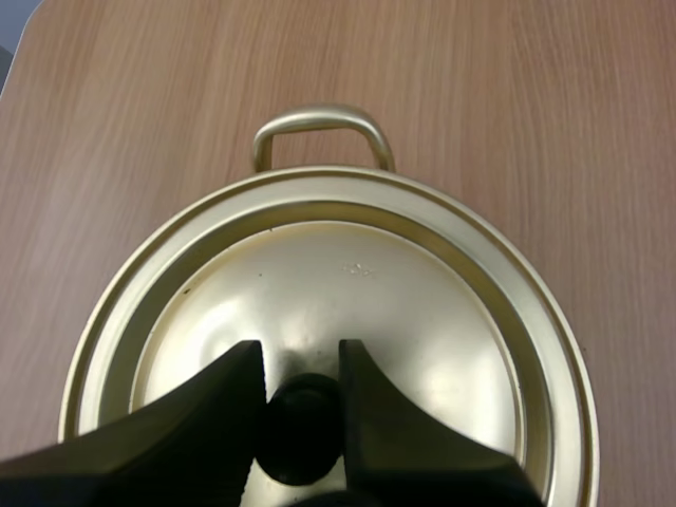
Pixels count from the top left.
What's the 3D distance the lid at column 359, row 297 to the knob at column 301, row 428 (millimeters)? The segment joining the lid at column 359, row 297 and the knob at column 301, row 428 has a length of 48 mm.
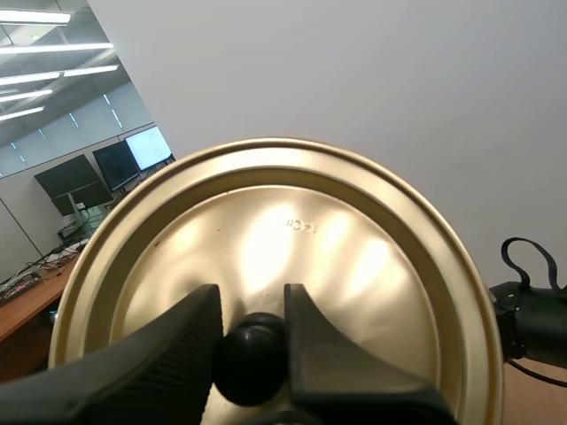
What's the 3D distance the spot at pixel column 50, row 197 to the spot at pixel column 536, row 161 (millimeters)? The segment joining the spot at pixel column 50, row 197 and the spot at pixel column 536, row 161 has a length of 3163 mm.
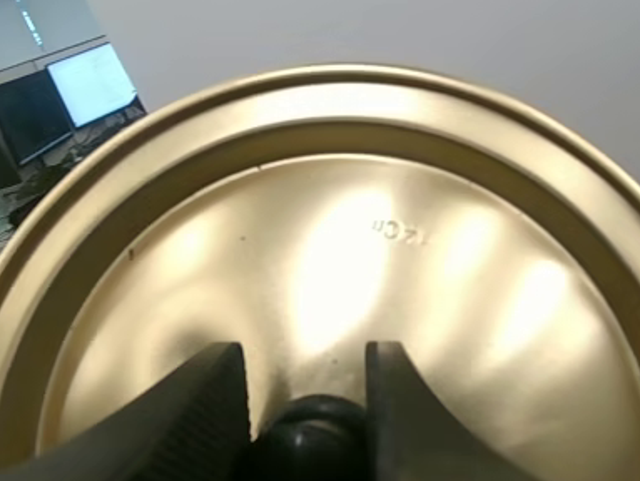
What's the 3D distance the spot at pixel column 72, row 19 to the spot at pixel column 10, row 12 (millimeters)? The segment joining the spot at pixel column 72, row 19 and the spot at pixel column 10, row 12 has a length of 339 mm.
